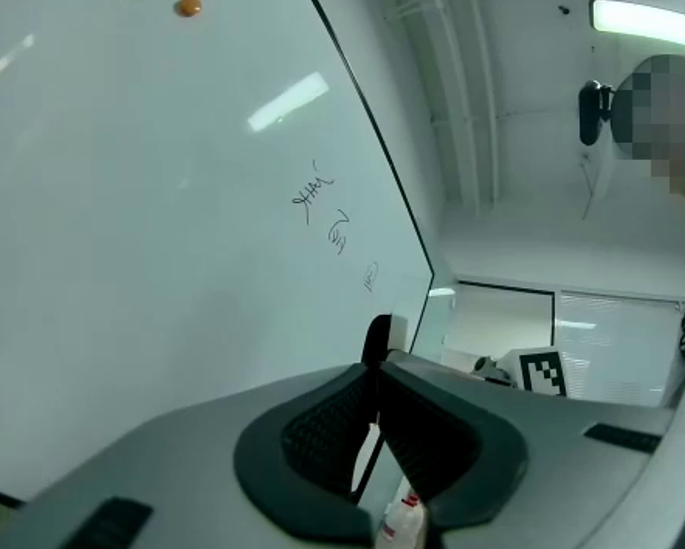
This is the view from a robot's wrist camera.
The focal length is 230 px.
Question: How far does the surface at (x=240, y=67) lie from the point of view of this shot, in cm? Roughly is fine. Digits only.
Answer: 25

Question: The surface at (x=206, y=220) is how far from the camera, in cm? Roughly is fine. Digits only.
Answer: 26

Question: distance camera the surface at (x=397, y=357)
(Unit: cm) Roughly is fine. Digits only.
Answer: 21

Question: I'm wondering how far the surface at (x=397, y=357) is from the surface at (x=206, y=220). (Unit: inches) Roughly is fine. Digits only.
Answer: 10

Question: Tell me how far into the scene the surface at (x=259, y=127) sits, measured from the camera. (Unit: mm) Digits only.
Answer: 294

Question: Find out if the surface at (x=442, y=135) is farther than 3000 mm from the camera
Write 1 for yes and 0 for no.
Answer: 0

